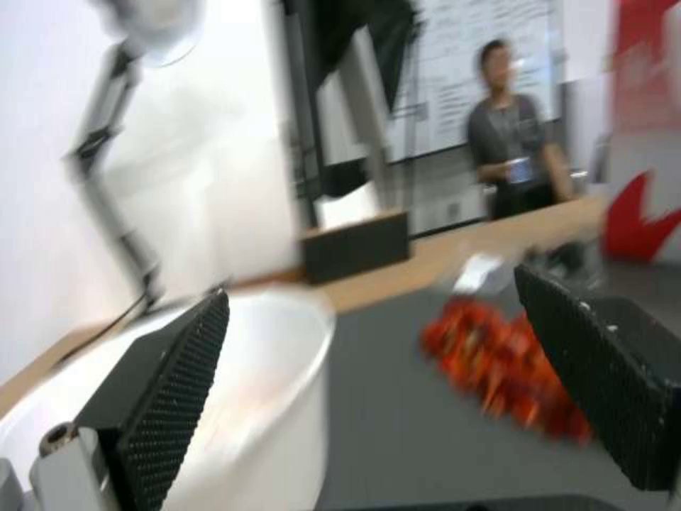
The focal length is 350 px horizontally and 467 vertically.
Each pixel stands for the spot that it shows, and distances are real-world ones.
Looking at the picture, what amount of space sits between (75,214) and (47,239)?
68mm

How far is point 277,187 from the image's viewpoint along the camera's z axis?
731 millimetres

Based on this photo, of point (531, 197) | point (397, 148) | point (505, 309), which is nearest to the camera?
point (505, 309)

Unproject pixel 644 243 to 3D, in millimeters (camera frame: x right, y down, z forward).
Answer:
(440, -16, 491)

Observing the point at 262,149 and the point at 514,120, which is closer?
the point at 262,149

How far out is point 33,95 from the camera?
2.107 feet

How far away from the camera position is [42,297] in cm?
70.1

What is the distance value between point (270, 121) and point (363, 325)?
1.281 feet

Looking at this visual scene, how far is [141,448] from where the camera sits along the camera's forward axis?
0.07 m

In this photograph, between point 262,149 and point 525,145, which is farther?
point 525,145

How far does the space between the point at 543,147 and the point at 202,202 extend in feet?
6.48

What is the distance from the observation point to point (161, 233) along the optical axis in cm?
71.3

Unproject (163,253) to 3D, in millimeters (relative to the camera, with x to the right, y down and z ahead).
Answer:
(-368, -8, 721)

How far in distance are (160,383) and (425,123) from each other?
2.68 meters

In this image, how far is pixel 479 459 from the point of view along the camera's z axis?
274 millimetres

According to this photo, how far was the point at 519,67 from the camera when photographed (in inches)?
99.67

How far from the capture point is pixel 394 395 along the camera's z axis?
1.192 feet

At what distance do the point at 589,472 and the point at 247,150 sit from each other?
66.0cm

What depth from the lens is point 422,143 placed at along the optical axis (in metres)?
2.59

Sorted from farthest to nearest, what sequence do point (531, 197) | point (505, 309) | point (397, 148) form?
point (397, 148) → point (531, 197) → point (505, 309)

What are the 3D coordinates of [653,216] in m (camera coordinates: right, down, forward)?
(0.438, -0.044, 0.475)

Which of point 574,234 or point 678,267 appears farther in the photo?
point 574,234

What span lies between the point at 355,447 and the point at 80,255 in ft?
2.23
